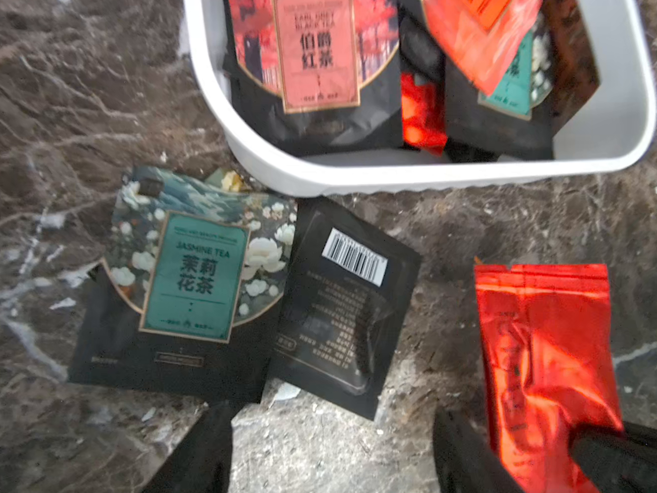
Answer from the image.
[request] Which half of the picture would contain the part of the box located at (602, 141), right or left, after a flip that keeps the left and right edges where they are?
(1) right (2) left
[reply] 1
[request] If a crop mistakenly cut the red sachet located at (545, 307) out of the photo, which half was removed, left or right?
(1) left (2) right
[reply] 2
